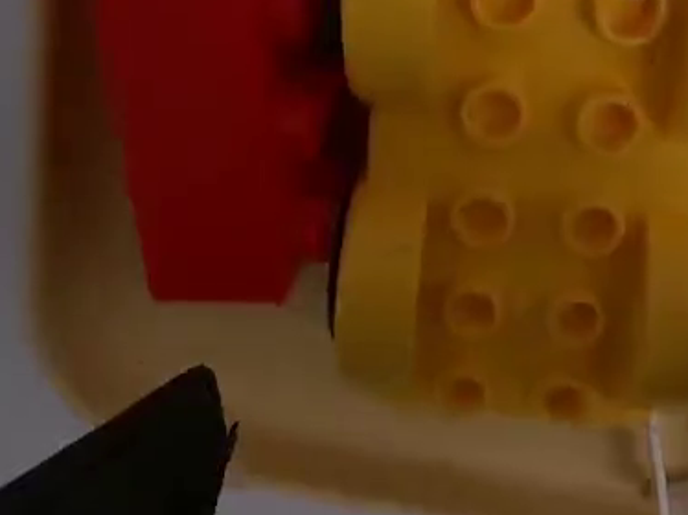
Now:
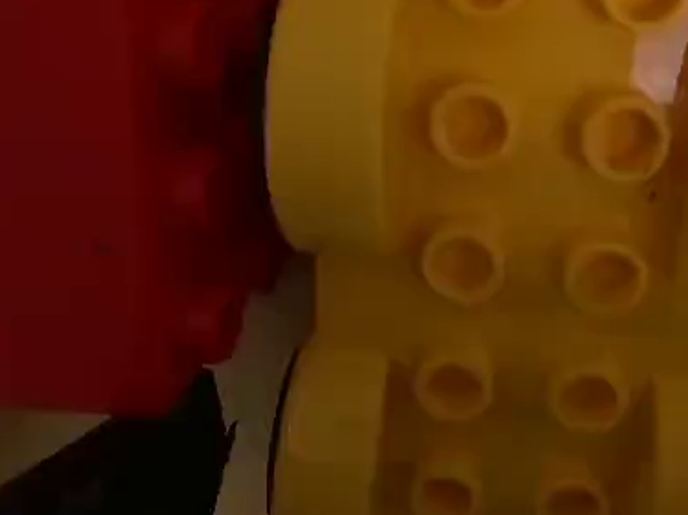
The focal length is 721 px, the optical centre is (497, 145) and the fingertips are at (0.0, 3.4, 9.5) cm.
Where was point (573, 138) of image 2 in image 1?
[587, 9]
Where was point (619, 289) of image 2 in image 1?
[620, 136]
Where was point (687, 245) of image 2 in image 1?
[676, 100]
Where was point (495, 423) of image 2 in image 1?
[516, 249]
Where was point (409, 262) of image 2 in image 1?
[450, 113]
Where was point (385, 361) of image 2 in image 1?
[426, 197]
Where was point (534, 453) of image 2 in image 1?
[547, 274]
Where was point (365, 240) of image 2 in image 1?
[416, 94]
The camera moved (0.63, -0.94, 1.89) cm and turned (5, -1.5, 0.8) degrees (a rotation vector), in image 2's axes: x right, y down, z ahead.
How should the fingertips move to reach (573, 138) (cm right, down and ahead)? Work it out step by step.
In image 1: (587, 9)
Lens distortion: small
Corrected for the turn = (587, 9) rotated by (-5, 1.5, -0.8) degrees = (604, 72)
Disparity in y = 72 - 138 = -66 px
Pixels from centre = 72 - 145 = -73 px
Depth = (focal length * move down - pixels from centre * move ahead) / disparity = (721 * (-0.94) - (-73) * 1.89) / (-66) = (-677.74 - (-137.97)) / (-66) = -539.77 / (-66) = 8.2 cm
Right of the camera = (x - centre x) * depth / focal length = (573 - 497) * 8.2 / 721 = 0.9 cm
Down from the camera = (y - centre y) * depth / focal length = (138 - 145) * 8.2 / 721 = -0.1 cm
Offset = (right, down, depth) - fingertips = (0.9, -0.1, 8.2) - (0.0, 3.4, 9.5) = (0.9, -3.5, -1.3) cm
Between the fingers? no
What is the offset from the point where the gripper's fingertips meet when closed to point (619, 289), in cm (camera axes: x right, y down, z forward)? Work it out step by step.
In image 1: (620, 136)
Lens distortion: small
Corrected for the turn = (620, 136) rotated by (-5, 1.5, -0.8) degrees = (640, 197)
Disparity in y = 197 - 289 = -92 px
Pixels from centre = 197 - 145 = 52 px
Depth = (focal length * move down - pixels from centre * move ahead) / disparity = (721 * (-0.94) - 52 * 1.89) / (-92) = (-677.74 - 98.28) / (-92) = -776.02 / (-92) = 8.4 cm
Right of the camera = (x - centre x) * depth / focal length = (619 - 497) * 8.4 / 721 = 1.4 cm
Down from the camera = (y - centre y) * depth / focal length = (289 - 145) * 8.4 / 721 = 1.7 cm
Offset = (right, down, depth) - fingertips = (1.4, 1.7, 8.4) - (0.0, 3.4, 9.5) = (1.4, -1.7, -1.1) cm
Between the fingers? no
